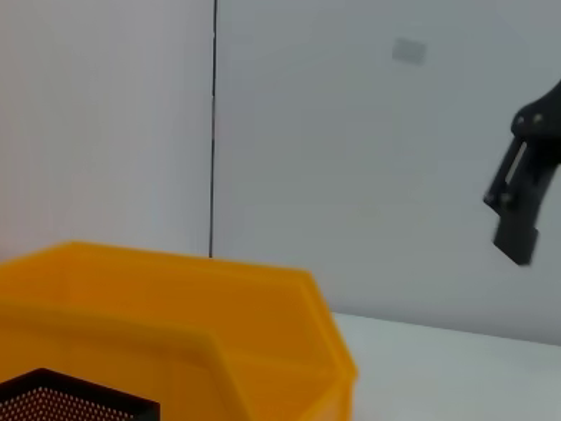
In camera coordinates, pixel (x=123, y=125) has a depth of 74.8 cm.
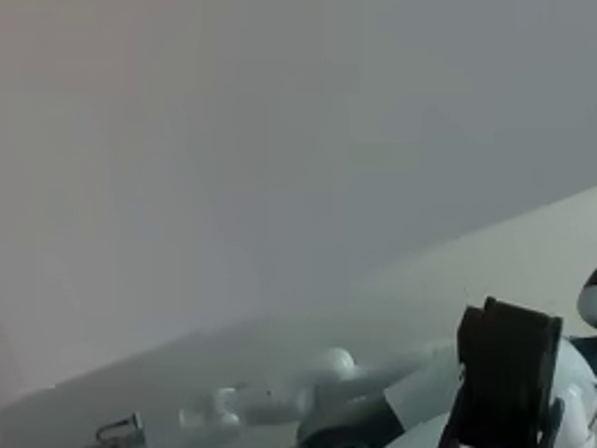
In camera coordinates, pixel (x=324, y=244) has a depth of 71.4 cm.
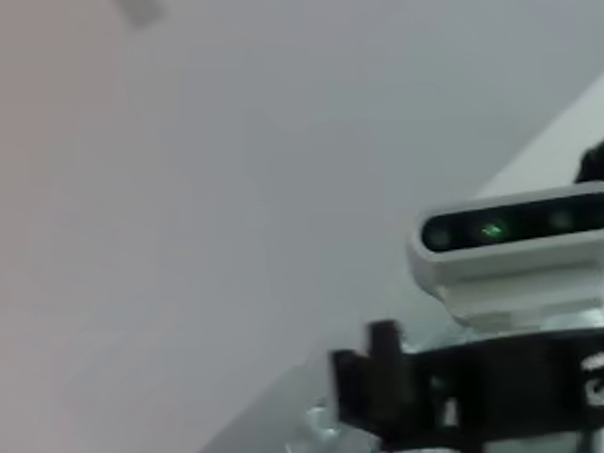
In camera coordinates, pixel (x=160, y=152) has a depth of 67.4 cm.
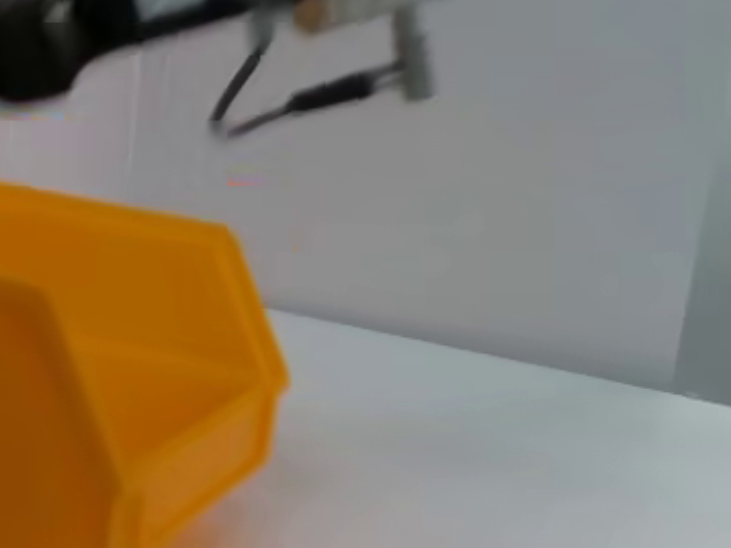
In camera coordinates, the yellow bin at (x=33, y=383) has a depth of 41.4 cm.
